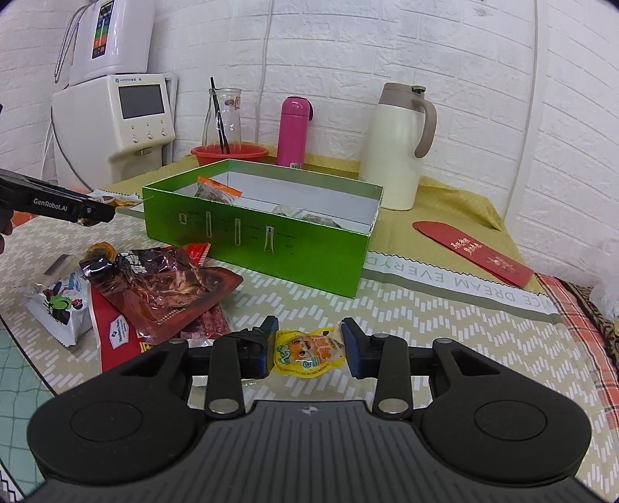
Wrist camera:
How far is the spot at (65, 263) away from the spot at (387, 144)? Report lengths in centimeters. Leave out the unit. 56
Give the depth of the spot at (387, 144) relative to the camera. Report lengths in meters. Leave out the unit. 0.52
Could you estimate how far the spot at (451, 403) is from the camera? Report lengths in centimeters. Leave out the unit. 5
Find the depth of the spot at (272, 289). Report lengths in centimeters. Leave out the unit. 28
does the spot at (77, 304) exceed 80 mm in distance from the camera yep
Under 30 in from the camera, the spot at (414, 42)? yep
